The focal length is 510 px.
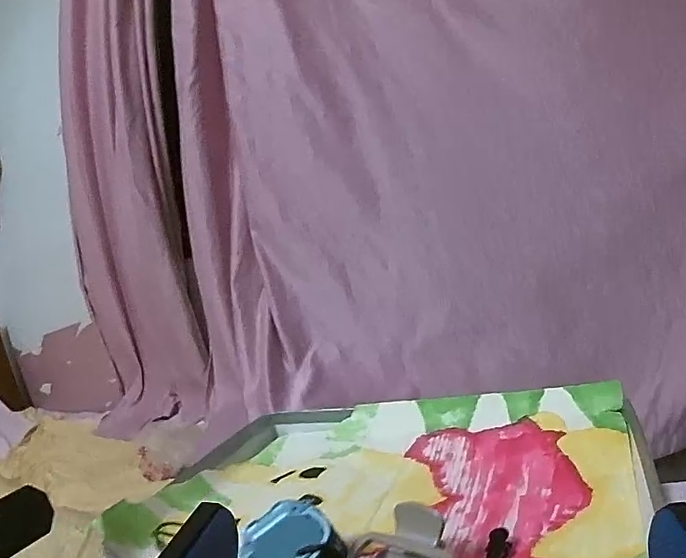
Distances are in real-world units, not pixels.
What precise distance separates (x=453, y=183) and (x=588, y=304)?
1.220 ft

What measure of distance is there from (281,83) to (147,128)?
550mm

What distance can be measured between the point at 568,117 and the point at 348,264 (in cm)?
55.7

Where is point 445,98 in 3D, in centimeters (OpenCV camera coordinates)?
(20.3, -39.3, 103.9)

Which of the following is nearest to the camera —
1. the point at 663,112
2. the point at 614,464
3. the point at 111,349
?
the point at 614,464

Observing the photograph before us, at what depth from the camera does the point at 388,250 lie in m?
1.08

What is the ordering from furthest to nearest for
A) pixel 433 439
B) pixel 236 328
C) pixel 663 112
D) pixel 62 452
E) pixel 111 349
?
pixel 111 349
pixel 62 452
pixel 236 328
pixel 663 112
pixel 433 439

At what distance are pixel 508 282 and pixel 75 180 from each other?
1541 millimetres

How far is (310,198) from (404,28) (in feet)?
1.46

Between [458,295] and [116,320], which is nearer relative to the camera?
[458,295]

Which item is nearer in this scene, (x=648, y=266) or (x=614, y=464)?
(x=614, y=464)

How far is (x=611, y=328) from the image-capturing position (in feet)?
3.03

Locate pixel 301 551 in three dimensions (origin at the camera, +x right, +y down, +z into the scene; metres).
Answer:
(-0.026, 0.136, 0.234)

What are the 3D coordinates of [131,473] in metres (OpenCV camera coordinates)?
(-0.623, 0.515, 1.296)

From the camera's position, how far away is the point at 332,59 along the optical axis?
1117mm

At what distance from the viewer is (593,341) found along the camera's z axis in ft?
3.09

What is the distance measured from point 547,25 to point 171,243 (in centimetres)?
117.2

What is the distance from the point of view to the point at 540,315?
981 millimetres

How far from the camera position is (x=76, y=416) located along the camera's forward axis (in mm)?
1940

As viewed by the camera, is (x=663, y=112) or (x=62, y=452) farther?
(x=62, y=452)

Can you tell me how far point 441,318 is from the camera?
1048 mm

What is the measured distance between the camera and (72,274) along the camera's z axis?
1.85 metres

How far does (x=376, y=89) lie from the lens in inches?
42.99
